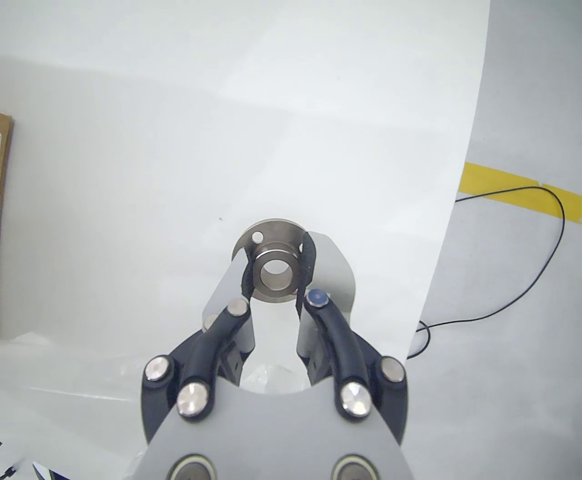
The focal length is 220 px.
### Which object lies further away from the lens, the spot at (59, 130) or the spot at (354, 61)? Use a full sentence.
When the spot at (59, 130) and the spot at (354, 61) are compared by camera distance, the farther is the spot at (59, 130).

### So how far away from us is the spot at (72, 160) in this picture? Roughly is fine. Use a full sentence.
From where the picture was taken, the spot at (72, 160) is about 170 mm away.

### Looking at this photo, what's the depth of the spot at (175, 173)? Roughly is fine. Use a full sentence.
Seen from the camera, the spot at (175, 173) lies at a depth of 163 mm.

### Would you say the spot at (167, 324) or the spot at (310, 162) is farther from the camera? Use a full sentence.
In terms of distance to the camera, between the spot at (167, 324) and the spot at (310, 162) the larger belongs to the spot at (167, 324).

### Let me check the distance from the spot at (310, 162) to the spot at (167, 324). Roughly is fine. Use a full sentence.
A string stretched from the spot at (310, 162) to the spot at (167, 324) would measure 169 mm.

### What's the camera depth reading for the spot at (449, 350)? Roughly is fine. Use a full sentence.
Along the camera's viewing axis, the spot at (449, 350) is 748 mm out.

